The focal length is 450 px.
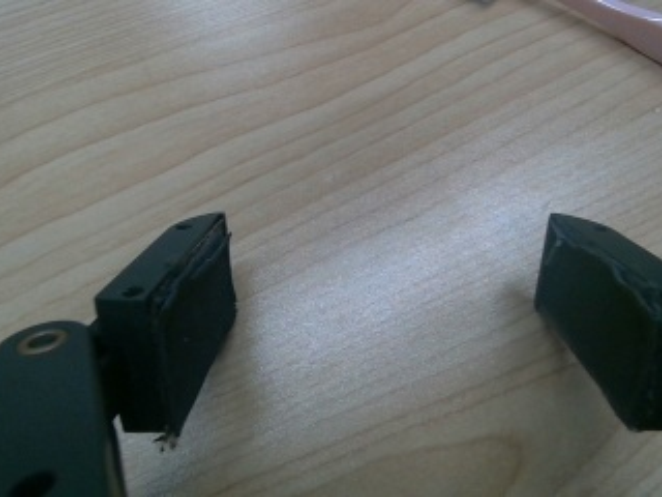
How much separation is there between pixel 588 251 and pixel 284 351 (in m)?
0.066

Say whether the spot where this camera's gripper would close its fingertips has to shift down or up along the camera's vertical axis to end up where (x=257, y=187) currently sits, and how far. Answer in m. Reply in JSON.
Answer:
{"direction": "up", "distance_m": 0.018}

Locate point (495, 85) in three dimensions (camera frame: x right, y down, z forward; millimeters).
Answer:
(50, -49, 133)

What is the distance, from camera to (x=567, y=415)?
0.306 ft

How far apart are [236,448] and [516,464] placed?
0.058 m

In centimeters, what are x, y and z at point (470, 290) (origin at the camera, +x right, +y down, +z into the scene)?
(3.4, 1.0, 10.6)

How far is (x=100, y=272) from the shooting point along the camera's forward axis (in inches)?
4.45

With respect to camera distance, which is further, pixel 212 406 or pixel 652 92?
pixel 652 92

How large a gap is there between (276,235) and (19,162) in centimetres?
7.6

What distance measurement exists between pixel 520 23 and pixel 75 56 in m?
0.143

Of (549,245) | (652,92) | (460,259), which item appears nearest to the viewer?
(549,245)

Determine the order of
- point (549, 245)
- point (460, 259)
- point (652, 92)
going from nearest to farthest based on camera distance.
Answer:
point (549, 245) < point (460, 259) < point (652, 92)

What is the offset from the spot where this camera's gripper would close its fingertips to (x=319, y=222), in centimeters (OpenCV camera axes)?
(-1.9, -0.9, 0.5)

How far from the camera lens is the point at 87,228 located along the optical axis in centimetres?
11.8

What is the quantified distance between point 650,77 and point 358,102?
91 millimetres

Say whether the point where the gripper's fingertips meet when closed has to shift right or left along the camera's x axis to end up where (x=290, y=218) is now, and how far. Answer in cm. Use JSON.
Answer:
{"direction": "left", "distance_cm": 2.7}

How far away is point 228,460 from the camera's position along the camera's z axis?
0.093 m

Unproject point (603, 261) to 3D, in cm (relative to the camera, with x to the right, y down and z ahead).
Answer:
(4.6, 0.2, 7.3)

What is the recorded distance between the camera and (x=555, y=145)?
0.123 meters

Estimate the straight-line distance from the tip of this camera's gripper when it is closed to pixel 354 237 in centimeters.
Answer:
1.2

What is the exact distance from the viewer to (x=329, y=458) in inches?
3.64

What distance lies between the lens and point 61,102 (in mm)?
137

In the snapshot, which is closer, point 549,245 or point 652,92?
point 549,245

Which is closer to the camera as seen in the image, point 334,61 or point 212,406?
point 212,406

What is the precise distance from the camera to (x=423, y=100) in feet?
0.433

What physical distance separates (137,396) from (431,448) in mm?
58

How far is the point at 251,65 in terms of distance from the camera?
14.0 centimetres
